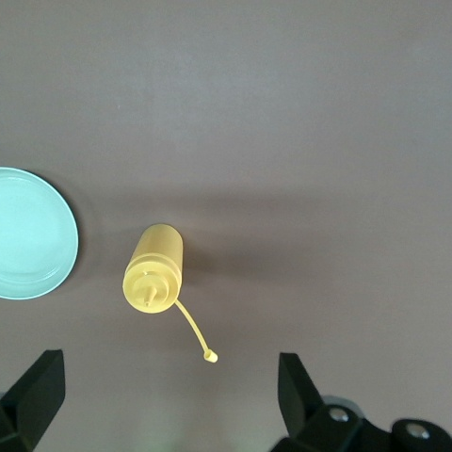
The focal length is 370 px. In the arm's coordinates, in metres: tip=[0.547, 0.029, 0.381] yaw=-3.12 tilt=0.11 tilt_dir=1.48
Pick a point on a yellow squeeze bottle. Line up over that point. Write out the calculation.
Yellow squeeze bottle: pixel (153, 268)
Going straight down, the gripper lands at: (192, 210)
Gap right in the picture ≈ -0.040 m
Gap up in the picture ≈ -0.034 m
Picture right, in the arm's axes = (cos(yaw), sin(yaw)) = (cos(-3.12), sin(-3.12)) = (-1.000, -0.022)
Picture up, in the arm's axes = (-sin(yaw), cos(yaw)) = (0.022, -1.000)
Move = gap right × picture right + gap up × picture up = -0.040 × (-1.000, -0.022) + (-0.034) × (0.022, -1.000) = (0.039, 0.035) m
Target = tip + move = (0.547, 0.029) + (0.039, 0.035) = (0.586, 0.064) m
Distance to move = √(0.039² + 0.035²) = 0.052 m
Lined up already (within 0.02 m)? 0.052 ≥ 0.02, so no
